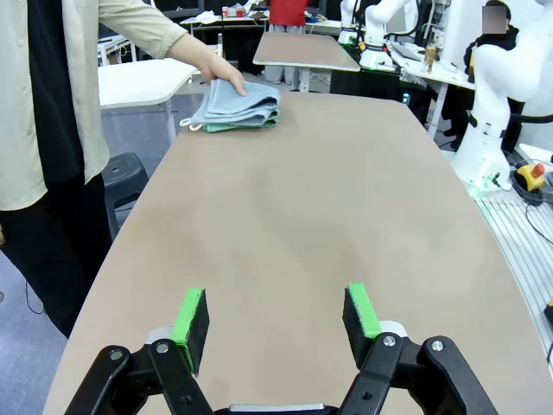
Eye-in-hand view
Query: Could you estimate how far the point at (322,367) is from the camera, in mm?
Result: 291 mm
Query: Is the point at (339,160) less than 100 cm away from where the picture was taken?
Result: Yes
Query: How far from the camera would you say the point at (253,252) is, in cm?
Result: 41.0 cm
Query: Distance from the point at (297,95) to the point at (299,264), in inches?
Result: 24.3 in
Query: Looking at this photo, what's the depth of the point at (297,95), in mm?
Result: 862 mm
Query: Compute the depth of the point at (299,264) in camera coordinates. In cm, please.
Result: 39.6 cm
